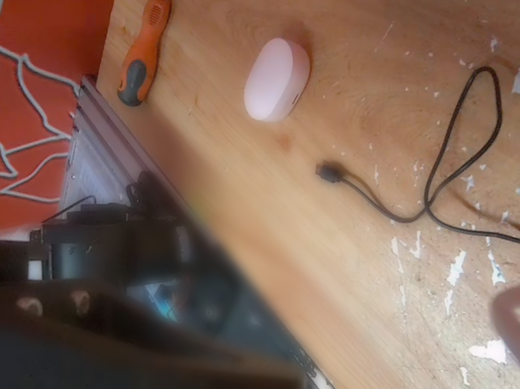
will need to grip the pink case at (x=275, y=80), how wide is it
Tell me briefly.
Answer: Roughly 1.8 inches.
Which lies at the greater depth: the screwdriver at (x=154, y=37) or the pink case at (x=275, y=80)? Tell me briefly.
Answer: The screwdriver is farther.
